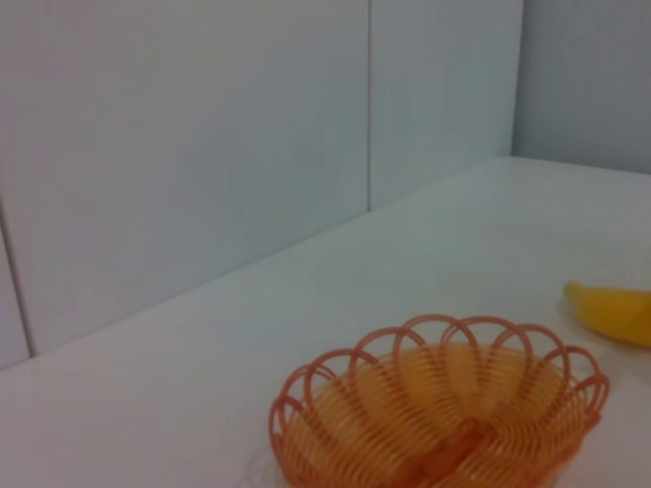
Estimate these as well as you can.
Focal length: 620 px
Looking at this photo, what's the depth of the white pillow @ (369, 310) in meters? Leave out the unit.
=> Not in view
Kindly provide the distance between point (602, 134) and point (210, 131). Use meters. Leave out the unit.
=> 0.598
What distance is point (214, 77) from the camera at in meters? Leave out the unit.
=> 0.478
